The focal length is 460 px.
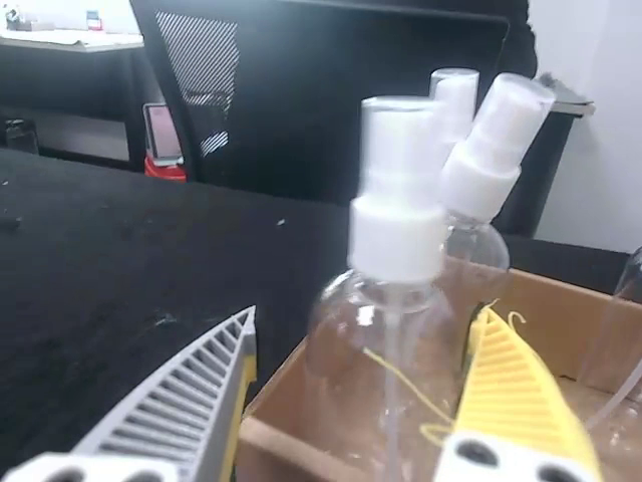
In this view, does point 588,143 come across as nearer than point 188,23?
No

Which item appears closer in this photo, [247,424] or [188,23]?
[247,424]

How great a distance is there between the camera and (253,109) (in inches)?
21.51

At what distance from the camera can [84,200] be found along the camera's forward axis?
39.6cm

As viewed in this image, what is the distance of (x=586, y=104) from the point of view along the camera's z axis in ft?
4.373

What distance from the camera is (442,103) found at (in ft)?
0.572

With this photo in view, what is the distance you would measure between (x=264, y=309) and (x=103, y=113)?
178.7cm

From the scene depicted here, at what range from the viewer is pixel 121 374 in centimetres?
22.6

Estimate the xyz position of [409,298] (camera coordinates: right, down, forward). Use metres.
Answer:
(0.025, 0.016, 0.114)

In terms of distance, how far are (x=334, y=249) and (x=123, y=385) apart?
192 mm

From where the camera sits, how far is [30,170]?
43.9 centimetres

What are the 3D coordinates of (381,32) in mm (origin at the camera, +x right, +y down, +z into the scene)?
(75, -206, 466)

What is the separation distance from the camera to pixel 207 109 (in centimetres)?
61.3

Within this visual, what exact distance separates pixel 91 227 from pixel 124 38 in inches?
65.98

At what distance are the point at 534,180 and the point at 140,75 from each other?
1.466 m

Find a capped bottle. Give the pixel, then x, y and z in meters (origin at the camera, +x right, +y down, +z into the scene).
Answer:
(392, 301), at (0.021, 0.017, 0.114)

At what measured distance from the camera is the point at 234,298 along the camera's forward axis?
0.293 m
